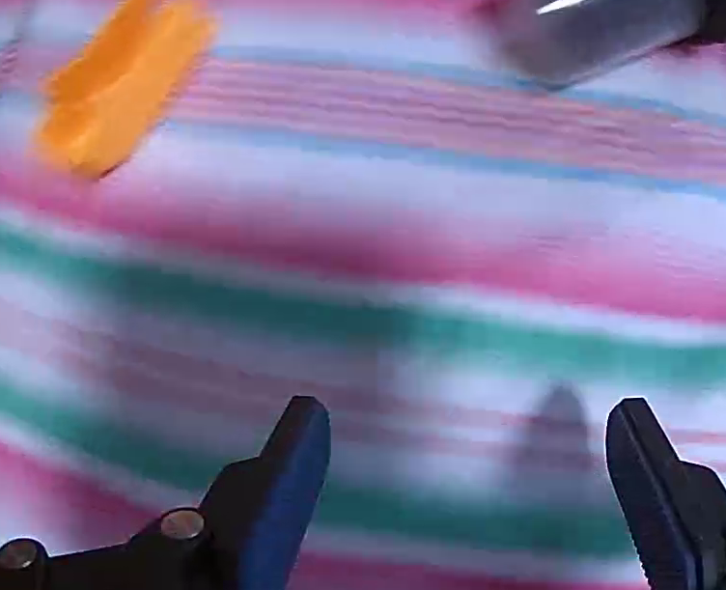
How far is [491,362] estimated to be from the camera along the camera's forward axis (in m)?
0.144

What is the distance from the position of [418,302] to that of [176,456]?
76 mm

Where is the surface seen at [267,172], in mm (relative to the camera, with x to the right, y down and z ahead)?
(-28, -35, 170)

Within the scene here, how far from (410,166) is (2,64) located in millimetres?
189

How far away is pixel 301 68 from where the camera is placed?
0.594 feet

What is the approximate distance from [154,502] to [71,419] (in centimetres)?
3.5

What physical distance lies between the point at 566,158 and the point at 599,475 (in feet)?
0.290

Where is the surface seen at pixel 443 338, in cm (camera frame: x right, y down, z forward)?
(2.0, 1.1, 14.7)

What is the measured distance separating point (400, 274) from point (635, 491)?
8.4 cm

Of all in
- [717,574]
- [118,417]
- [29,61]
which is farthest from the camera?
[29,61]

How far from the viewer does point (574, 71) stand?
156 mm

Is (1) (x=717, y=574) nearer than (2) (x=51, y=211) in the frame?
Yes

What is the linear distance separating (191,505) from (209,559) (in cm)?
7.1

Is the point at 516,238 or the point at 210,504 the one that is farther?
the point at 516,238

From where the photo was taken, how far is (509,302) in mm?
148

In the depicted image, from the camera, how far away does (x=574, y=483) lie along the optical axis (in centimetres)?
13.1

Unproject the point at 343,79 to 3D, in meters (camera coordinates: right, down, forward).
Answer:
(-0.008, -0.067, 0.178)

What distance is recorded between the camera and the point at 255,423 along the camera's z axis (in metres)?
0.147

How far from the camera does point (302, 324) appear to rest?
15.4 centimetres

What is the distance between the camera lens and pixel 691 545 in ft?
0.224

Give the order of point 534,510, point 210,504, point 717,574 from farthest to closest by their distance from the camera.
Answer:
point 534,510, point 210,504, point 717,574

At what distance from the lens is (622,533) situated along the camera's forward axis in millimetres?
125

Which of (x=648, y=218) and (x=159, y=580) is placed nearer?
(x=159, y=580)
